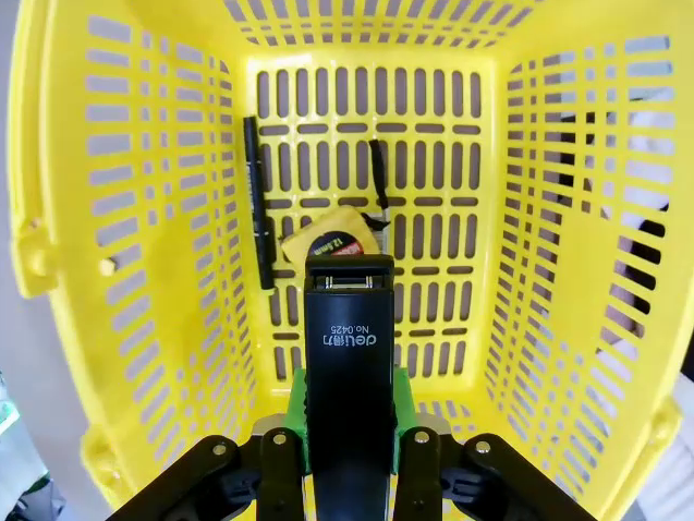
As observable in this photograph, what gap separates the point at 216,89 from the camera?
0.725ft

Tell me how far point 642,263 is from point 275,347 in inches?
10.53

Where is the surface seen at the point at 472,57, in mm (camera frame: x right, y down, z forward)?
(90, -146, 250)

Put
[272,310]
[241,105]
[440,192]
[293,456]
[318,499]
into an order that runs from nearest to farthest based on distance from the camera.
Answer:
[293,456] → [318,499] → [241,105] → [440,192] → [272,310]

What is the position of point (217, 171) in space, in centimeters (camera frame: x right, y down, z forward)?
(-8.0, -5.5, 23.2)

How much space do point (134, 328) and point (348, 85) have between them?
0.209 m

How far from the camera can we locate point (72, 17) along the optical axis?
94 millimetres

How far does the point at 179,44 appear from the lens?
0.557 ft

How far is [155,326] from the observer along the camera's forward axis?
167 millimetres

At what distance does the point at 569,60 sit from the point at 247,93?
8.25 inches

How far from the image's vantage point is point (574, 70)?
172mm

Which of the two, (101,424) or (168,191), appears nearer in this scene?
(101,424)

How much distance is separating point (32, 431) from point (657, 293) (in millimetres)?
628

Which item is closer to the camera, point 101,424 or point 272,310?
point 101,424

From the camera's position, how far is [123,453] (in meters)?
0.133

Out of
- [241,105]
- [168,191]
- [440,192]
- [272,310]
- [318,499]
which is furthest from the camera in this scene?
[272,310]

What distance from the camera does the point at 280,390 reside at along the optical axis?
327mm

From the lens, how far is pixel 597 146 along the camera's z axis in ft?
0.548

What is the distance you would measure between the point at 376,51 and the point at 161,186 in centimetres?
17.3

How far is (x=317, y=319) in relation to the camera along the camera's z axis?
0.110 metres

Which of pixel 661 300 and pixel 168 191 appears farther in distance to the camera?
pixel 168 191

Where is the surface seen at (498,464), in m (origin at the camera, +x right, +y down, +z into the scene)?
(0.038, 0.051, 0.086)

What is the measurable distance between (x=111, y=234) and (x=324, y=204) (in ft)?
0.556
